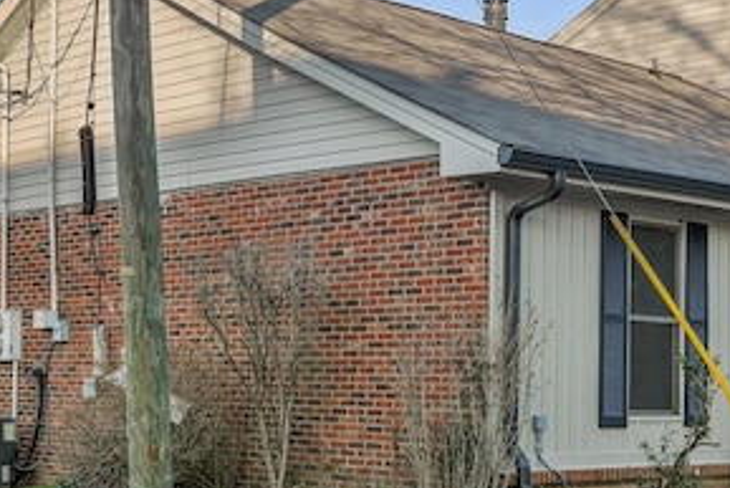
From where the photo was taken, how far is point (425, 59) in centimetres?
1300

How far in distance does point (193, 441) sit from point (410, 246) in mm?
2360

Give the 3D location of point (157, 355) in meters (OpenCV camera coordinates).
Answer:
(-1.13, 0.60, 7.65)

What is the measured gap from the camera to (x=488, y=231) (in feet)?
34.0

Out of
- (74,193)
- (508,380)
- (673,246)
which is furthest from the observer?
(74,193)

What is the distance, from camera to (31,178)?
582 inches

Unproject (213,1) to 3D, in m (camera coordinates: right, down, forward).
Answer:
(-1.36, -2.17, 12.61)

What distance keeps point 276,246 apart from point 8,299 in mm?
4209

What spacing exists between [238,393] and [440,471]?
249 cm

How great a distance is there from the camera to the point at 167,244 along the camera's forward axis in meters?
13.3

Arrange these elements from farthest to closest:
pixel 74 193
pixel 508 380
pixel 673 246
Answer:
pixel 74 193
pixel 673 246
pixel 508 380

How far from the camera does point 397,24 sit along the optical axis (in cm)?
1478

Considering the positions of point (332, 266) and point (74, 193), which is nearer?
point (332, 266)

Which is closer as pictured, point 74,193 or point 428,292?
point 428,292

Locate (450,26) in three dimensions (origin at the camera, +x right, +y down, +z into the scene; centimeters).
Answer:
(96, -244, 1590)

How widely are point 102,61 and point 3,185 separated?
1982 mm

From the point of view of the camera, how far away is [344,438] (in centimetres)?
1125

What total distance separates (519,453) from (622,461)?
1357 millimetres

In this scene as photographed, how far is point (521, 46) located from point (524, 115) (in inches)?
185

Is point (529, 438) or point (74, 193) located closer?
point (529, 438)

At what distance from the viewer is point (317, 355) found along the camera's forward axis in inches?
454

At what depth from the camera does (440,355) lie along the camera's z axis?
415 inches

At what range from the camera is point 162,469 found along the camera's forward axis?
25.1ft
